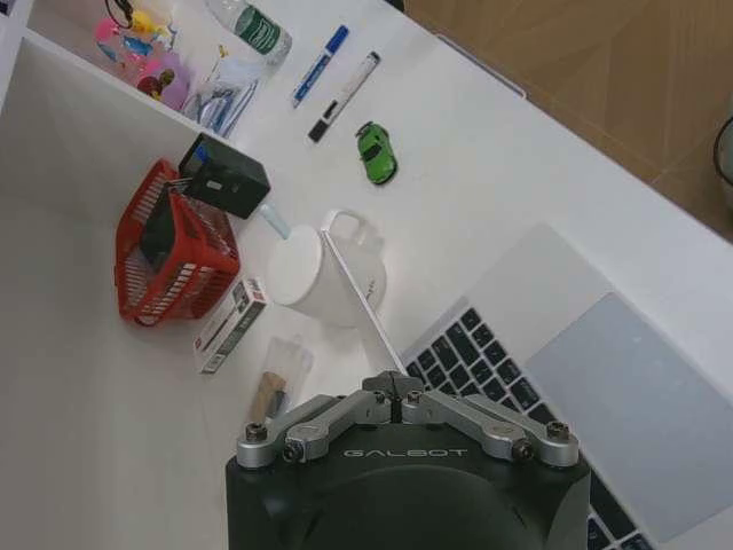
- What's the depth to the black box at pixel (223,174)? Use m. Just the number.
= 0.677
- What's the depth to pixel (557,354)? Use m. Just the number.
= 0.342
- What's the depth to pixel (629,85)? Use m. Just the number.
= 1.171
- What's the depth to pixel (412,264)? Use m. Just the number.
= 0.469
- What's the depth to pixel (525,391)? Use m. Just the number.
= 0.349
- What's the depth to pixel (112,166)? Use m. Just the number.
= 0.758
